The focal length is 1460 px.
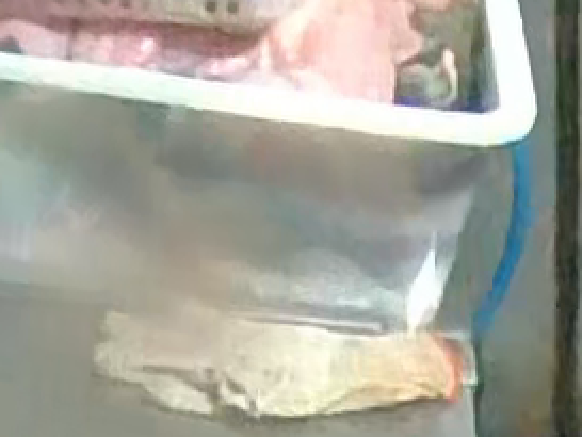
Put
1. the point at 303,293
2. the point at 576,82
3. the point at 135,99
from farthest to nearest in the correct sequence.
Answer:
the point at 576,82
the point at 303,293
the point at 135,99

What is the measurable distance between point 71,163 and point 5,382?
122mm

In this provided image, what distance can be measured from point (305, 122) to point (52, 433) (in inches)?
8.20

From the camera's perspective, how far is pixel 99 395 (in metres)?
0.773

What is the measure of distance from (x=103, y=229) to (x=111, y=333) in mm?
58

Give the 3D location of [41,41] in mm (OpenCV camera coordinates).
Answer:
(-138, -98, 806)

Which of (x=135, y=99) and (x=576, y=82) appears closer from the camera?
(x=135, y=99)

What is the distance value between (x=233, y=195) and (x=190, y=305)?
84mm

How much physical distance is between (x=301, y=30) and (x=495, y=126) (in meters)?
0.137

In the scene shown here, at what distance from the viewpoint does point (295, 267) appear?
833 mm

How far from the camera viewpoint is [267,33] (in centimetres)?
81.5

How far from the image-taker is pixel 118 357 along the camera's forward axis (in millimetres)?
788

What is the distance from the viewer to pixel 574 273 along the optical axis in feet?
6.543

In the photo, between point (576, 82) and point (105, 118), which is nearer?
point (105, 118)

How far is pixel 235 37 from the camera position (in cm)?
81.0

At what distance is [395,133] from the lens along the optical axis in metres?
0.755

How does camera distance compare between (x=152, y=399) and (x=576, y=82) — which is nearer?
(x=152, y=399)

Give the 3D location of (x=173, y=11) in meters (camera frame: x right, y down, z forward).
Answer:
(-0.064, -0.114, 0.799)

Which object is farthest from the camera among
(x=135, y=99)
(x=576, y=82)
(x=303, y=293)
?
(x=576, y=82)

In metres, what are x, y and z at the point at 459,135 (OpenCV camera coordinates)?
(0.088, -0.044, 0.761)

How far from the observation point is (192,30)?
80.8 cm

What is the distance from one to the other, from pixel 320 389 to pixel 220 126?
147 mm

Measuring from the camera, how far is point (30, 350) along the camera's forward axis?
79.4 cm
